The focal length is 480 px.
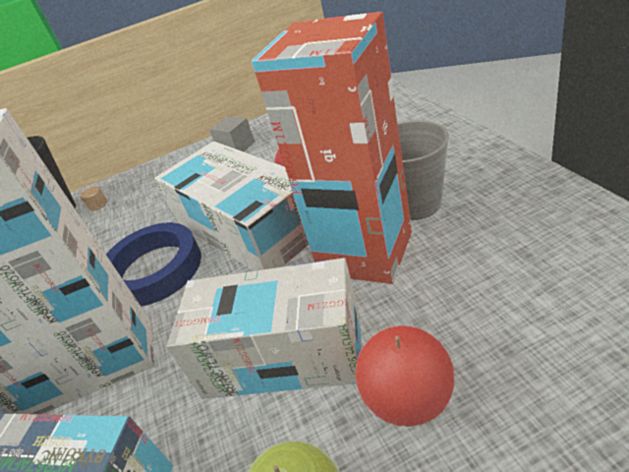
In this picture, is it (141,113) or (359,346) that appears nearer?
(359,346)

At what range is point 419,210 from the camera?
0.484 m

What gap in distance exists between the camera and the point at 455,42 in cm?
262.6

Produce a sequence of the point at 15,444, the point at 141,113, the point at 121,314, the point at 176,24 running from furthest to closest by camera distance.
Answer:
the point at 141,113, the point at 176,24, the point at 121,314, the point at 15,444

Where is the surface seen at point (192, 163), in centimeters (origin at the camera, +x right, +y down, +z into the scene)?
(-13.9, -8.2, 55.2)

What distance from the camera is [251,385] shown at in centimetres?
37.2

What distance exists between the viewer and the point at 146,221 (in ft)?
2.004

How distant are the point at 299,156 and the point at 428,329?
172mm

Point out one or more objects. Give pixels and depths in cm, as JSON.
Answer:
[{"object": "box", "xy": [236, 206], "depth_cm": 46.4}, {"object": "cube", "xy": [233, 133], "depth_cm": 67.0}, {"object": "cylinder", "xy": [93, 198], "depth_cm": 65.1}]

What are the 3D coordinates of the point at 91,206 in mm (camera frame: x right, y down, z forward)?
(-301, -41, 656)

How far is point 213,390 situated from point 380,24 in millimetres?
302

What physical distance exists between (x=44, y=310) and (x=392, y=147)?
29.5cm

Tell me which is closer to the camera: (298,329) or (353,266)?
(298,329)

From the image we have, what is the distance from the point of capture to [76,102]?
86.4 cm

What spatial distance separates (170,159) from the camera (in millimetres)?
730

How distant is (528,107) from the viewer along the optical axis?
7.199 ft

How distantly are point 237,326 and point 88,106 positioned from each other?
2.315 feet

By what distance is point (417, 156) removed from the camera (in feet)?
1.671
